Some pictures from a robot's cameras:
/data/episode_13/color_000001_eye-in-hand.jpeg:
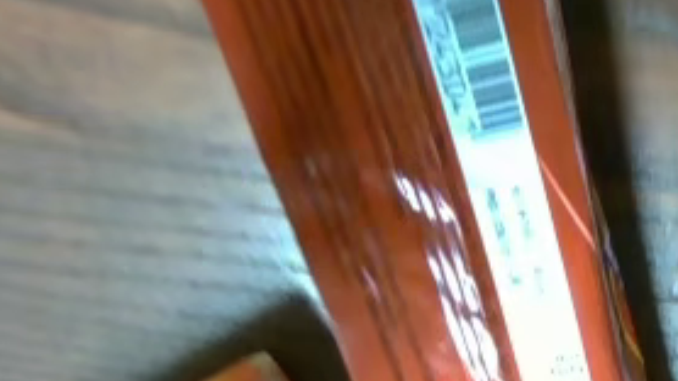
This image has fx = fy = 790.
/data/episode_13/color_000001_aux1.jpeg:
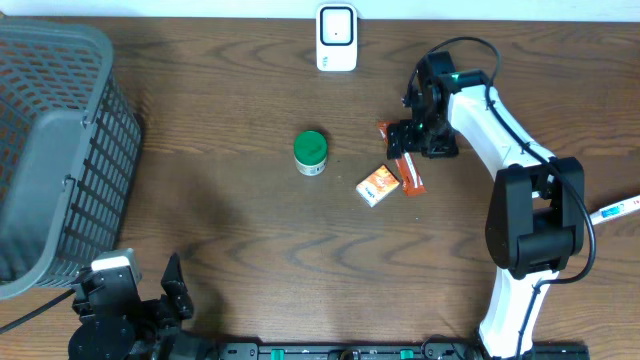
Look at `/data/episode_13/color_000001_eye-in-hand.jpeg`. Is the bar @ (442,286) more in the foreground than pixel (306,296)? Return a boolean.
true
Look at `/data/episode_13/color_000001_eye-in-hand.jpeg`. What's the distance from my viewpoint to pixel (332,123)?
Approximately 4.0 inches.
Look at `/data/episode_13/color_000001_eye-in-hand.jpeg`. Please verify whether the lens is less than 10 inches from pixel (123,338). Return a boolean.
true
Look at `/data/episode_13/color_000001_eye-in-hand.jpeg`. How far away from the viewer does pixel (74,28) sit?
I'd say 5.2 inches.
